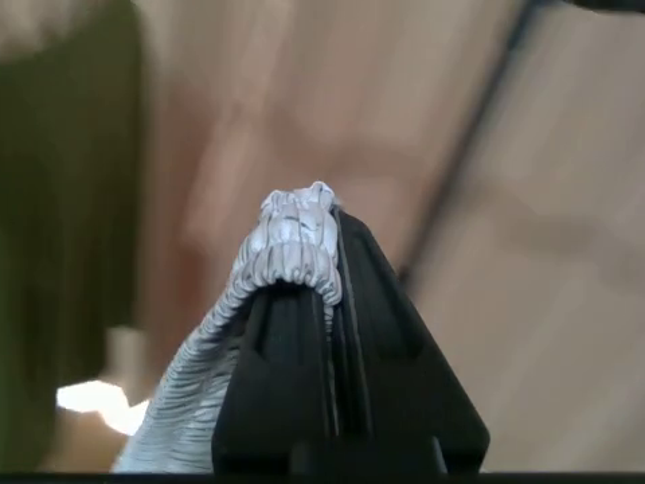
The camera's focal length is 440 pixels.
[request] Of the point at (590, 284) and the point at (206, 127), which has the smaller depth?
[reply] point at (206, 127)
[request] camera to the point at (581, 73) distance pls
(in millimetres) Digits only.
[reply] 642
[request] Find the distance between the point at (612, 143) and the camera. (in millimetres) Digits only.
[reply] 696
[request] the depth at the point at (516, 57)? (in millimetres) Digits only.
[reply] 631
[request] depth from camera for the point at (466, 124)
(in millimetres) Digits only.
[reply] 683
[request] What's the z-distance of the point at (538, 324) from the camera? (in millimetres) Digits only.
[reply] 888
[request] Q: distance between the point at (581, 73) and the point at (466, 124)? (in millimetres) Digits only.
[reply] 163
